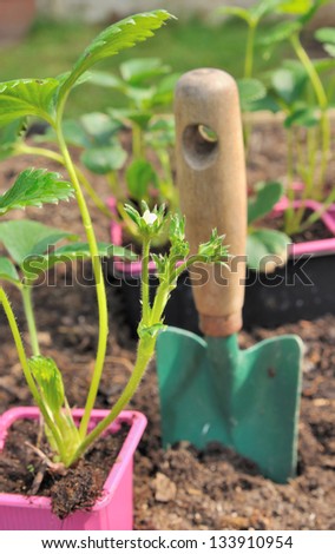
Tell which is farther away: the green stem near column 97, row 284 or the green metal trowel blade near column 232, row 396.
I think the green metal trowel blade.
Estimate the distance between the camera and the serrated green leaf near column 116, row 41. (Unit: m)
Depth: 0.522 meters.
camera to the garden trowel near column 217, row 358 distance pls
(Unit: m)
About 0.657 meters from the camera.
